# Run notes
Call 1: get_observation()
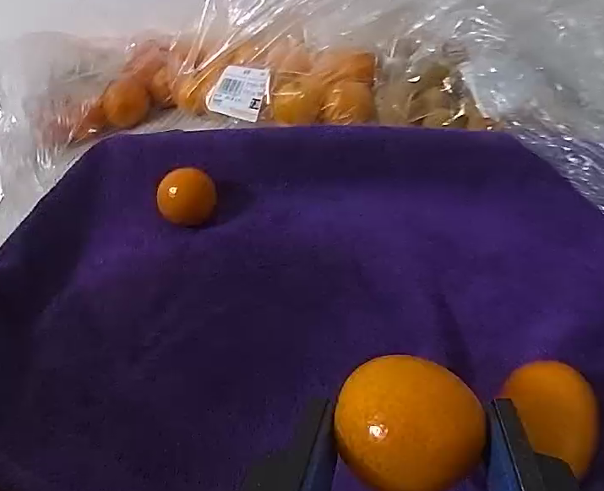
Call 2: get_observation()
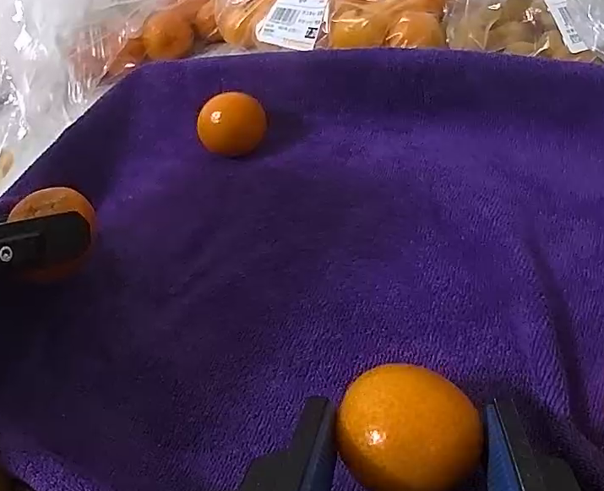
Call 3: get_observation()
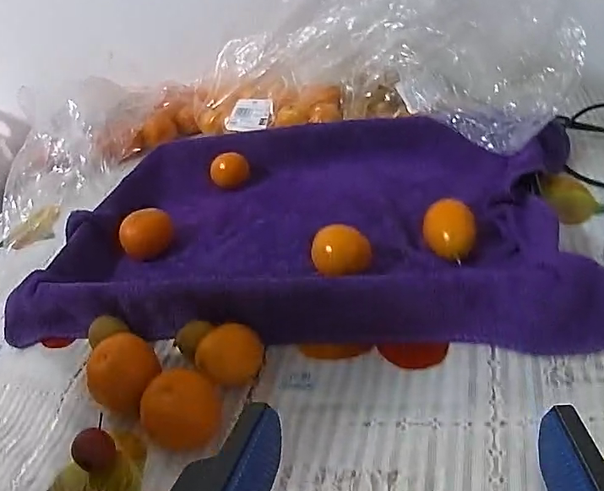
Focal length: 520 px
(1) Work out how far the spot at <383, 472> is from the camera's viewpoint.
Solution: That's 20.6 cm.
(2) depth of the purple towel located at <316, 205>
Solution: Estimated at 38.9 cm.
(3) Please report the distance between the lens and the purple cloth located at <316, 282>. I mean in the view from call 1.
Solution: About 22.8 cm from the camera.
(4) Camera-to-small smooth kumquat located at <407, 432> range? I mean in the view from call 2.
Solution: The camera is 10.3 cm from the small smooth kumquat located at <407, 432>.
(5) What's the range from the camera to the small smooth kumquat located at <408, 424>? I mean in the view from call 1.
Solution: Somewhere near 10.0 cm.
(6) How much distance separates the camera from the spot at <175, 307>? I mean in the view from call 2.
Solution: Roughly 18.8 cm from the viewpoint.
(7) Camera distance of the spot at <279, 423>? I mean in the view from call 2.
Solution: I'd say 14.4 cm.
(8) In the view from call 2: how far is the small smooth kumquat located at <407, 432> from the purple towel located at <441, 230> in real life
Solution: Straight line: 9.0 cm.
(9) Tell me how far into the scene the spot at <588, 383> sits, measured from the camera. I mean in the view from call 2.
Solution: I'd estimate 12.2 cm.
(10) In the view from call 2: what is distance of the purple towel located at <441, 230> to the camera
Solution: About 17.7 cm.
